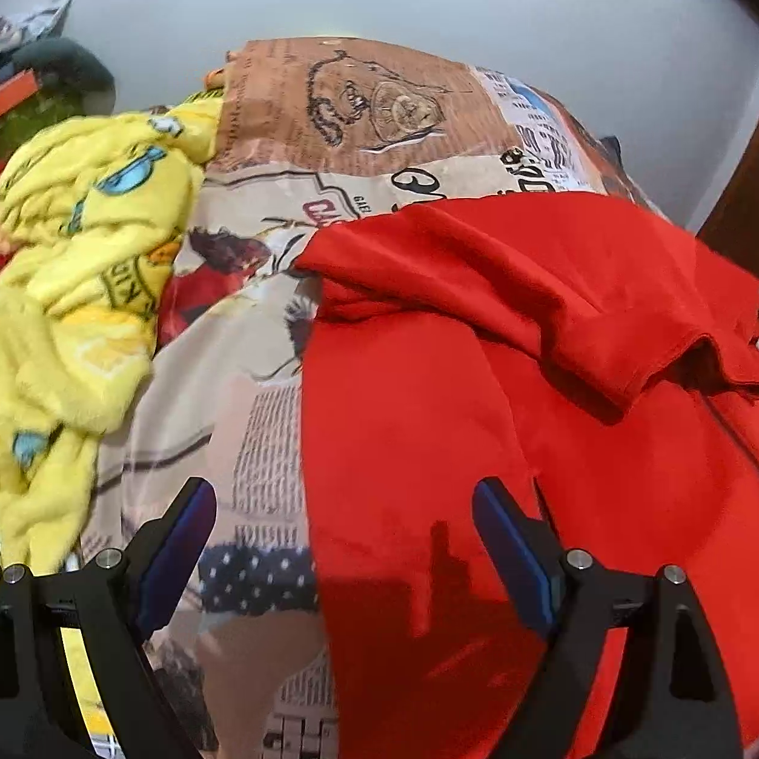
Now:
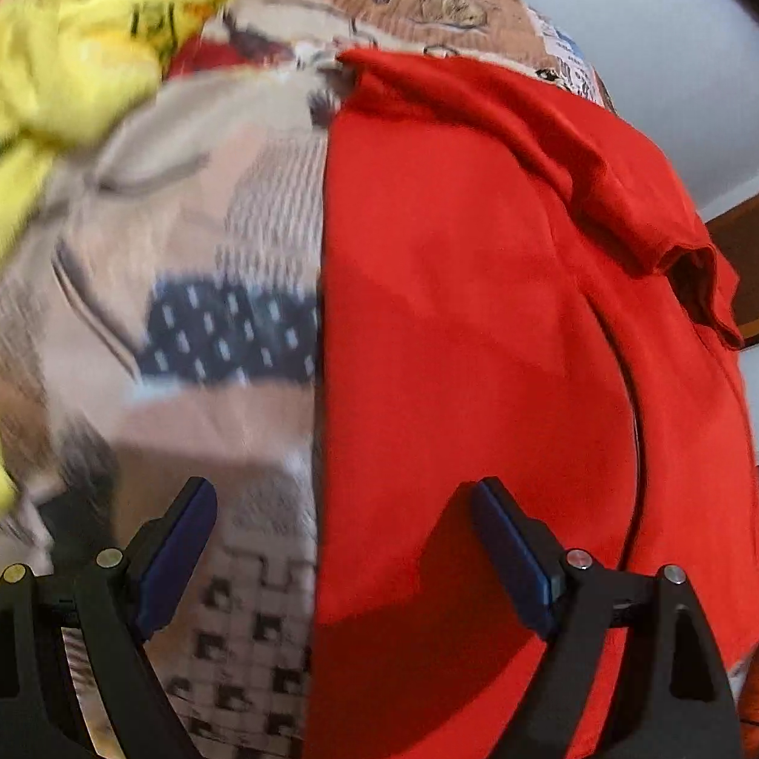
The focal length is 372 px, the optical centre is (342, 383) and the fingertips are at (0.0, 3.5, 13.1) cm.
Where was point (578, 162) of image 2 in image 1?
[539, 308]
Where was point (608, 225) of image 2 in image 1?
[578, 375]
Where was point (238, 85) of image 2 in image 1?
[222, 321]
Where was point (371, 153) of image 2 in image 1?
[341, 377]
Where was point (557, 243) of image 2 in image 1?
[520, 431]
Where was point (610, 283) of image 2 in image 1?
[579, 447]
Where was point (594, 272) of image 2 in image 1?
[560, 445]
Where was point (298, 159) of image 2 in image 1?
[280, 418]
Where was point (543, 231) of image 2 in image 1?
[505, 426]
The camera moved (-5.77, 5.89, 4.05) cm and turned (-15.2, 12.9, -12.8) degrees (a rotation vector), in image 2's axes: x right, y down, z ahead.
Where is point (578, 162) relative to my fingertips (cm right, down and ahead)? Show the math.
Match in image 1: (539, 308)
Lens distortion: too large to triangulate
Depth ~ 16.2 cm
Right of the camera ~ 14.3 cm
Down from the camera ~ -13.5 cm
Offset = (right, down, depth) - fingertips = (14.3, -13.5, 16.2) - (0.0, 3.5, 13.1) = (14.3, -17.0, 3.1) cm
Would closing now pinch that exact spot? no
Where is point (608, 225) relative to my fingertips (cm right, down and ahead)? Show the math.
Match in image 1: (578, 375)
Lens distortion: too large to triangulate
Depth ~ 15.3 cm
Right of the camera ~ 14.7 cm
Down from the camera ~ -8.7 cm
Offset = (right, down, depth) - fingertips = (14.7, -8.7, 15.3) - (0.0, 3.5, 13.1) = (14.7, -12.2, 2.2) cm
Would closing now pinch that exact spot? no
